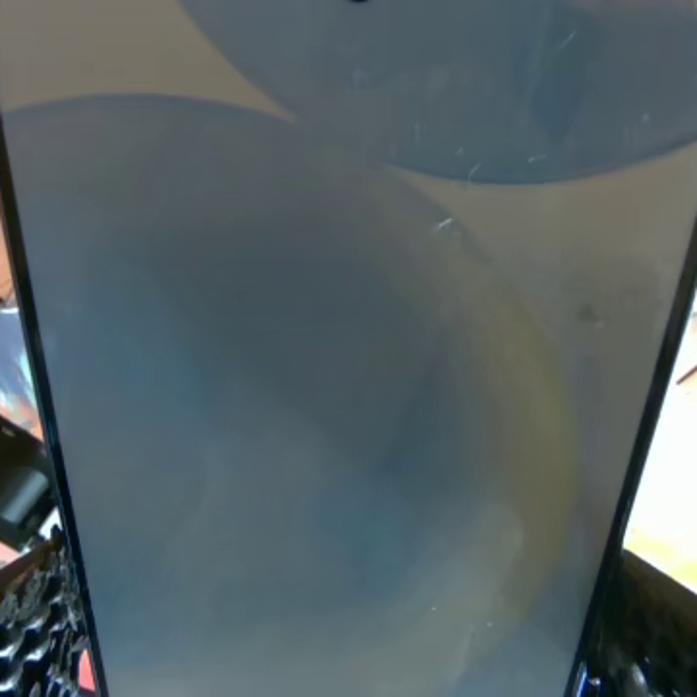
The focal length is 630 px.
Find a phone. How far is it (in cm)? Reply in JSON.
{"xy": [363, 204], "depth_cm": 6.8}
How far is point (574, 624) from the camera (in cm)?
8.8
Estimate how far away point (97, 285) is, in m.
0.07
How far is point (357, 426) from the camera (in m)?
0.08
